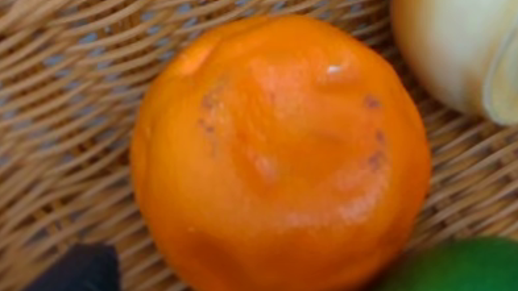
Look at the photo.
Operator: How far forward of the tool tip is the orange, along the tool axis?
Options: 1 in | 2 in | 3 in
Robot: 2 in
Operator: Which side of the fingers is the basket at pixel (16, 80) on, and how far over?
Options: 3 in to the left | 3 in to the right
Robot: 3 in to the left
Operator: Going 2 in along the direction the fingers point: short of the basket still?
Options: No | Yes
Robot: Yes
